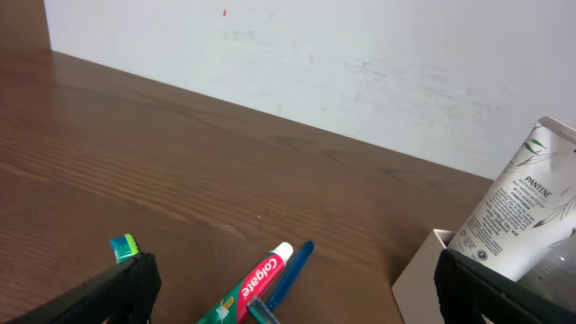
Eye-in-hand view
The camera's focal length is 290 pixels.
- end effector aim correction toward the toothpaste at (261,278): left: 2.5 cm and down: 13.7 cm
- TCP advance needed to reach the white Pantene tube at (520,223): 9.3 cm
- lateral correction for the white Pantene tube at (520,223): right
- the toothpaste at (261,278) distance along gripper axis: 12.0 cm
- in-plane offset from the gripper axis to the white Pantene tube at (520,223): right: 16.2 cm and down: 5.5 cm
